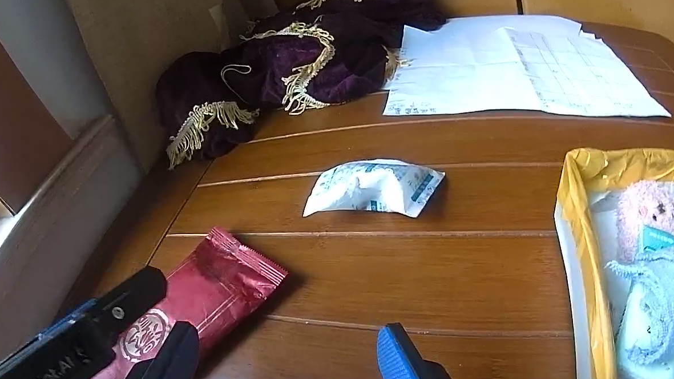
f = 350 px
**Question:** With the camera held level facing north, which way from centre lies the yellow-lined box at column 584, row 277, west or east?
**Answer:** East

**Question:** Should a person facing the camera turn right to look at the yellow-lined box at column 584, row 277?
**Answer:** No

